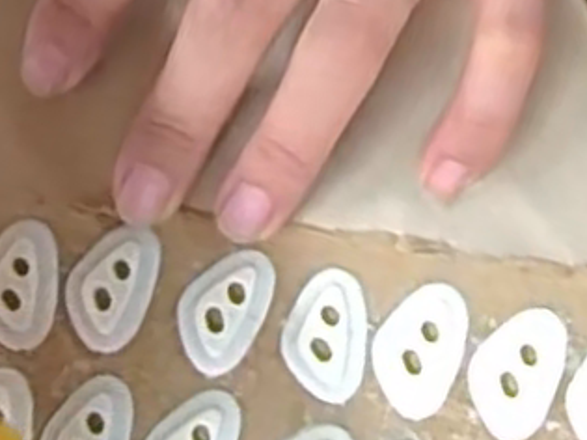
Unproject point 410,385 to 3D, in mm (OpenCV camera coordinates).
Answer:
(23, 33, 251)

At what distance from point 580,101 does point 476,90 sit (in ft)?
0.098

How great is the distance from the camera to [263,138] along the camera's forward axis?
0.250 meters

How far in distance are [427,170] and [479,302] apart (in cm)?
2.9

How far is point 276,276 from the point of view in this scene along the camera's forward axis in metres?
0.261

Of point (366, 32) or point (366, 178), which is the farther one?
point (366, 178)

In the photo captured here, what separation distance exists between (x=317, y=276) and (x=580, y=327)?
5.4 centimetres

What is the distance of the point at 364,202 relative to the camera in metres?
0.264

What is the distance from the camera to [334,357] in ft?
0.834

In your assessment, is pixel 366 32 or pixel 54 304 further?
pixel 54 304

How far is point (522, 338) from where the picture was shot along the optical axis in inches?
9.83

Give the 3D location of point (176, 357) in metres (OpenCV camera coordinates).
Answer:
(-0.024, 0.028, 0.260)

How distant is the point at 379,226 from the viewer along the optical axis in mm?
262

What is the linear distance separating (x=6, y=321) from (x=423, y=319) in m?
0.086

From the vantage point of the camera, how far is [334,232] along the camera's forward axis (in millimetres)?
263

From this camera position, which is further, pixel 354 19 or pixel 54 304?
pixel 54 304

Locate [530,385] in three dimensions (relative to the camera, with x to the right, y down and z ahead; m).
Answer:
(0.047, 0.033, 0.248)

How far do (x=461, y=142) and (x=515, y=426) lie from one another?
5.7 centimetres

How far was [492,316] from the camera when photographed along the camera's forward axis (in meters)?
0.253

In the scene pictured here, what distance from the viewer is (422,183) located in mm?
259
